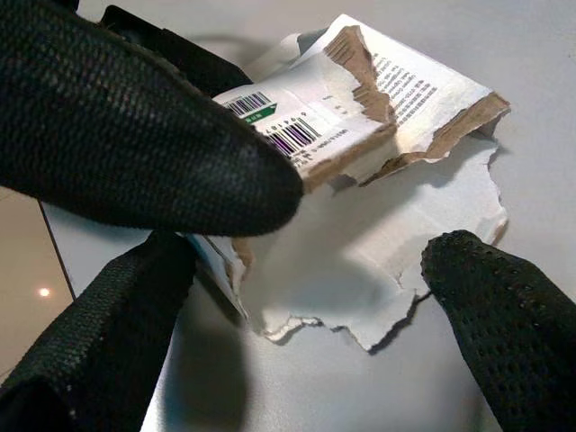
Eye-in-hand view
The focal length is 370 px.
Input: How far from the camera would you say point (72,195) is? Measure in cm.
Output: It's roughly 5.5cm from the lens.
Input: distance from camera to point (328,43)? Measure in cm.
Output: 13.7cm from the camera.
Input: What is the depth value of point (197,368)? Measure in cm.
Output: It's about 9.1cm away.
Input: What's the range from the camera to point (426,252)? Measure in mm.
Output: It's 98mm away.
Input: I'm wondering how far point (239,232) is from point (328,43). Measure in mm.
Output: 107mm or so.
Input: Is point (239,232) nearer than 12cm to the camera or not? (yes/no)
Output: yes
